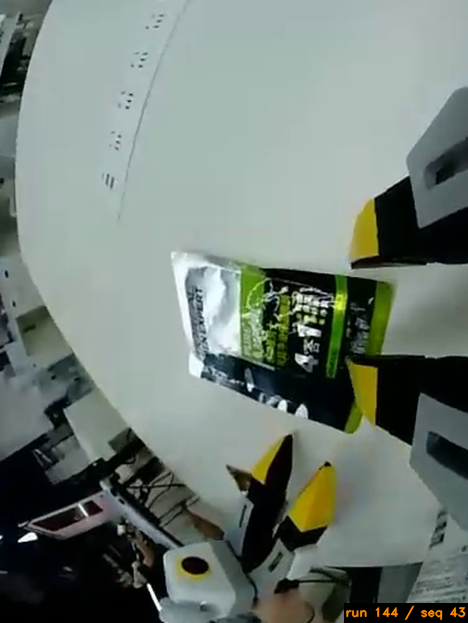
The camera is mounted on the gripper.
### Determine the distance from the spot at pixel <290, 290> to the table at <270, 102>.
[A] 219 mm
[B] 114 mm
B

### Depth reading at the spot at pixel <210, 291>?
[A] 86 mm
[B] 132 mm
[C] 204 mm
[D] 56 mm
C

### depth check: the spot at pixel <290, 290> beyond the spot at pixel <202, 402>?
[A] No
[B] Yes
A

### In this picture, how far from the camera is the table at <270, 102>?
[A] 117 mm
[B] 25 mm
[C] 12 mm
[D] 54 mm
A

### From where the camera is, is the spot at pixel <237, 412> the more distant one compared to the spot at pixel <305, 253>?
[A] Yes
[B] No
A

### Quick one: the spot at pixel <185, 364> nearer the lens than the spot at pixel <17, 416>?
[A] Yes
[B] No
A

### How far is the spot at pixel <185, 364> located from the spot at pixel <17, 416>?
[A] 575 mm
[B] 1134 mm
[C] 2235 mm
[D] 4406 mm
D

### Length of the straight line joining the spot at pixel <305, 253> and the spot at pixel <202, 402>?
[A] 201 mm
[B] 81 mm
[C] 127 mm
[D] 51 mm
A

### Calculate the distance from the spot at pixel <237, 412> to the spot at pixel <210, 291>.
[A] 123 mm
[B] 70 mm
A

